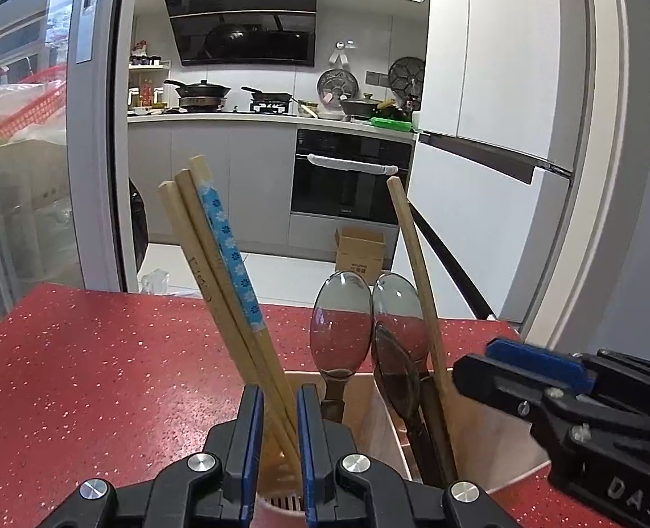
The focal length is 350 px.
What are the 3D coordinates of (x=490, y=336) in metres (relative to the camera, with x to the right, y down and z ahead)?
(0.250, 0.100, 0.475)

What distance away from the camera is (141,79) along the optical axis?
1907mm

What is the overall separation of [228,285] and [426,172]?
44.07 inches

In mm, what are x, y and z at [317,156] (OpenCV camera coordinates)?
(-27, -551, 1740)

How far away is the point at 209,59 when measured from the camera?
1961 millimetres

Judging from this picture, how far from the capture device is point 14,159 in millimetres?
436

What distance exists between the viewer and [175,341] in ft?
1.216

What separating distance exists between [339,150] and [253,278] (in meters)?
0.795

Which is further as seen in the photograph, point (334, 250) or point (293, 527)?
point (334, 250)

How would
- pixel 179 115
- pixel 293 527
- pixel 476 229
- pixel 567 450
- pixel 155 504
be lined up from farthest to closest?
pixel 179 115
pixel 476 229
pixel 293 527
pixel 567 450
pixel 155 504

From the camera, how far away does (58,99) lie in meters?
0.479

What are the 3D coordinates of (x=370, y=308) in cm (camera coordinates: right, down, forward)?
(2.2, 2.1, 16.8)

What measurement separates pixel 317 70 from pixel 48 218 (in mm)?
1960

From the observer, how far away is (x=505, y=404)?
113mm

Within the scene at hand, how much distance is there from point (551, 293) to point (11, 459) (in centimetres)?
65.8

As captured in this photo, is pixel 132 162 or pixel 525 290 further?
pixel 132 162

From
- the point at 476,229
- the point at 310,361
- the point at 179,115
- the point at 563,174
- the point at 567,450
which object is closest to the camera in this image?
the point at 567,450

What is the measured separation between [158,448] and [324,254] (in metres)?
1.778

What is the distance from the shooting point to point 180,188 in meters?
0.140

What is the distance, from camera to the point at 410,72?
201.9 centimetres

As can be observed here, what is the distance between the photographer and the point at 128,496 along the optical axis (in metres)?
0.059

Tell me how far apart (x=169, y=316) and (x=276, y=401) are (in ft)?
1.050
